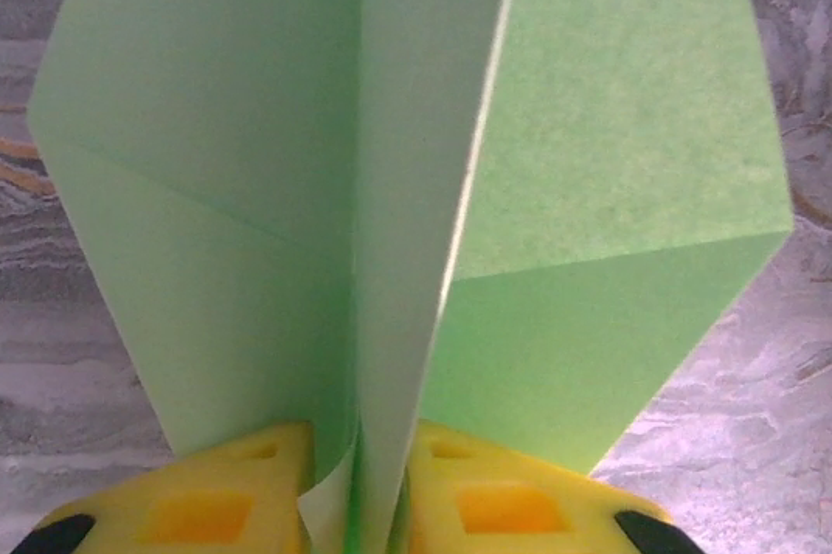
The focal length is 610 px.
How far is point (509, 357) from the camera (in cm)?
7.9
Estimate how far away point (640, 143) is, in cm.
7.2
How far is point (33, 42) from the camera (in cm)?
8.3
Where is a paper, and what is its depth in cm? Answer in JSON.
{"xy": [315, 69], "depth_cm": 7.6}
